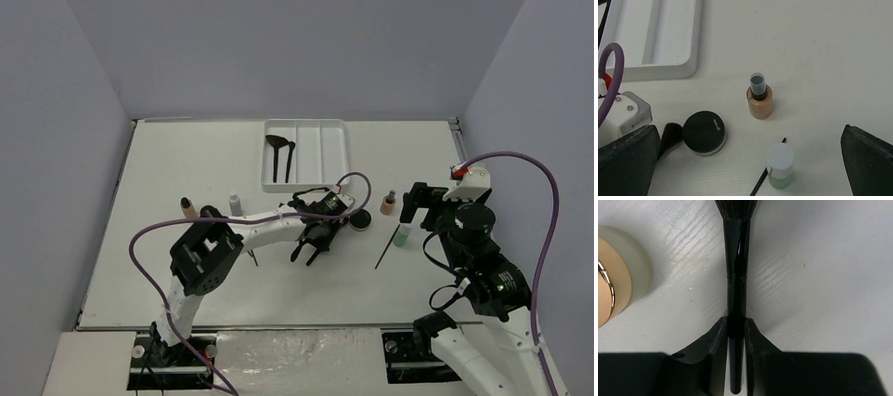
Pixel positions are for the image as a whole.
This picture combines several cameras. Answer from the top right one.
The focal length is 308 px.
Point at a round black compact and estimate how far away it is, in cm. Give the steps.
Position in the image: (704, 131)
Edge pixels: (688, 117), (721, 149)
Span in the image = √((721 − 688)² + (149 − 117)²) = 46 px
True span ≈ 6.8 cm
Distance = focal length × true span / span in the image = 308 × 6.8 / 46 = 45.5 cm
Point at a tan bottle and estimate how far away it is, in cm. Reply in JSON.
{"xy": [760, 101], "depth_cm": 42.5}
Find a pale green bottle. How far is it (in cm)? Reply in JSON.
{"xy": [780, 166], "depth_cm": 32.0}
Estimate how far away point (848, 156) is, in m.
0.137
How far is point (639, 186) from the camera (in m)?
0.126
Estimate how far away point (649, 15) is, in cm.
58.2
